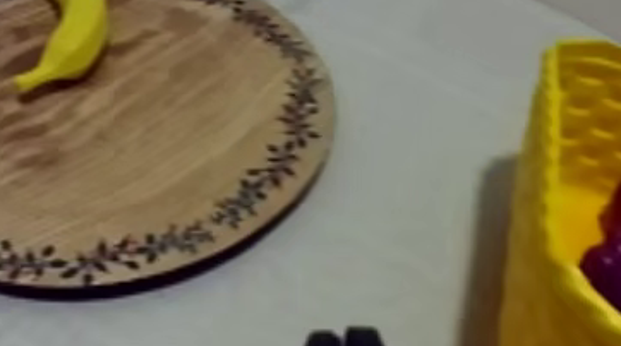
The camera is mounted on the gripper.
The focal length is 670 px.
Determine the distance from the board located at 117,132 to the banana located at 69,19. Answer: About 8.9 cm.
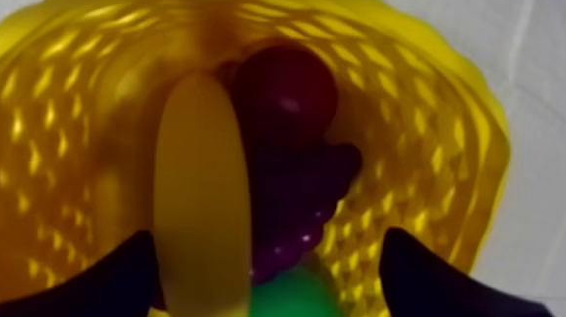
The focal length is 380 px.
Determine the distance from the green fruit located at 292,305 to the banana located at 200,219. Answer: About 9.3 cm.
